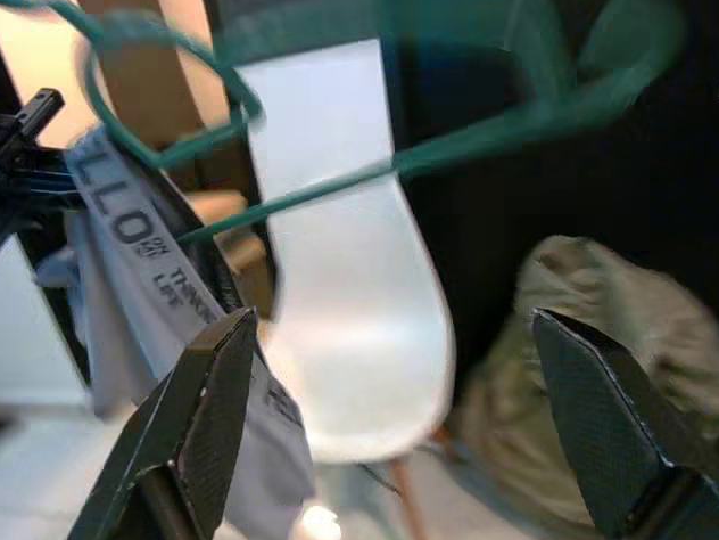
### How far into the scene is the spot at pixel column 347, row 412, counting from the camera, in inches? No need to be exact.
About 34 inches.

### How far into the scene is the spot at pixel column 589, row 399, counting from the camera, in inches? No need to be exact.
About 3 inches.

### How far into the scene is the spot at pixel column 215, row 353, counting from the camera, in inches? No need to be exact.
About 3 inches.

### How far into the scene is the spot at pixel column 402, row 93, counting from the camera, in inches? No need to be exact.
About 37 inches.

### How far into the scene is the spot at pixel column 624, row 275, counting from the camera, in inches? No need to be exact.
About 36 inches.

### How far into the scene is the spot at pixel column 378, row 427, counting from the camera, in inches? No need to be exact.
About 32 inches.

